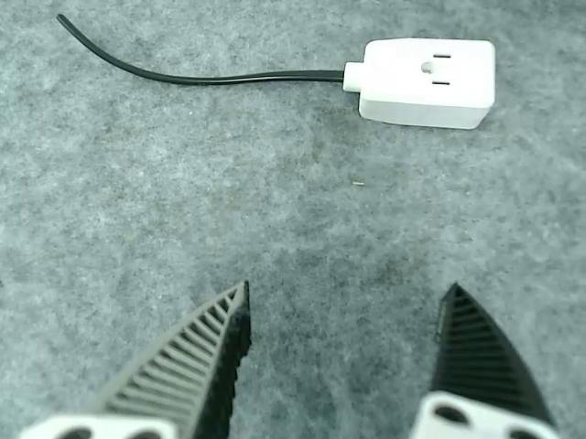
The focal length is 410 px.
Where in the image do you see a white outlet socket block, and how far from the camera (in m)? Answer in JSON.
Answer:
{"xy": [426, 82], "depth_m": 0.156}

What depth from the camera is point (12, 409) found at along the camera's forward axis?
14.3cm

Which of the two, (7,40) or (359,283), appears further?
(7,40)

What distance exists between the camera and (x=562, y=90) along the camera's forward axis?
17.5 cm

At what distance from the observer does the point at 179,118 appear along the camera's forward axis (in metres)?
0.174

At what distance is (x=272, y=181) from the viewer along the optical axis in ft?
0.543

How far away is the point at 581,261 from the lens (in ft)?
0.507

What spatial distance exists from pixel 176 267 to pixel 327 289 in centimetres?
5.7

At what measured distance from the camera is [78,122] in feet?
0.569

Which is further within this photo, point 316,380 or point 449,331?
point 316,380

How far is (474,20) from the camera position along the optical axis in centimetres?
18.5

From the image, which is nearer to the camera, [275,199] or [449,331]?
[449,331]

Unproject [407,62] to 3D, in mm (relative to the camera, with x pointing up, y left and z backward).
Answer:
(60, -45, -159)

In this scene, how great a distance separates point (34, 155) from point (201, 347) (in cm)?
12.6

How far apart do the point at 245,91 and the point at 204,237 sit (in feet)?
0.215

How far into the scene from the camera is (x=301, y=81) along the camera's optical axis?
17.8cm

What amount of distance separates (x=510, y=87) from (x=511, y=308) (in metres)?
0.093

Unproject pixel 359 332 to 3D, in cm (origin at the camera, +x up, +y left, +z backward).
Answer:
(-4.0, -2.5, -14.9)
